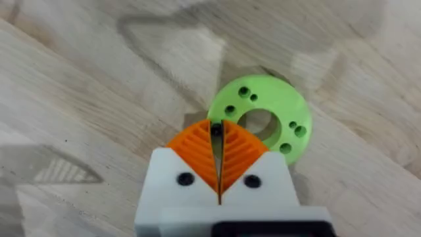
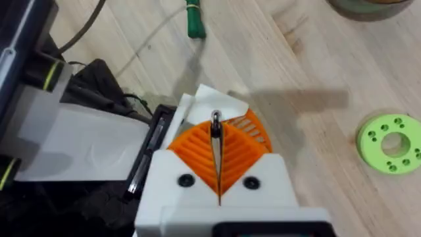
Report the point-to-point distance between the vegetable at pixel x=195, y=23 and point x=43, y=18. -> 279mm
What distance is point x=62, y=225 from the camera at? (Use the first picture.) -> 265mm
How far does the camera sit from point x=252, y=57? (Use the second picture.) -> 393mm
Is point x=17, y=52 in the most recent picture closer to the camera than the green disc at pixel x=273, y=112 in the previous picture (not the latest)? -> yes
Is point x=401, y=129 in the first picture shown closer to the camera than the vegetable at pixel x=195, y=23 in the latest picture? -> yes
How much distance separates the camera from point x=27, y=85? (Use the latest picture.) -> 136mm
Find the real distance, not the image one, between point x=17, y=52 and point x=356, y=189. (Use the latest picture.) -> 439mm
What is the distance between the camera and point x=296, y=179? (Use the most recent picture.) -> 394mm
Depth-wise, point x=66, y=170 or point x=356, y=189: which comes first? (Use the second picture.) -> point x=66, y=170
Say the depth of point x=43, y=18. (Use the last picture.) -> 130mm
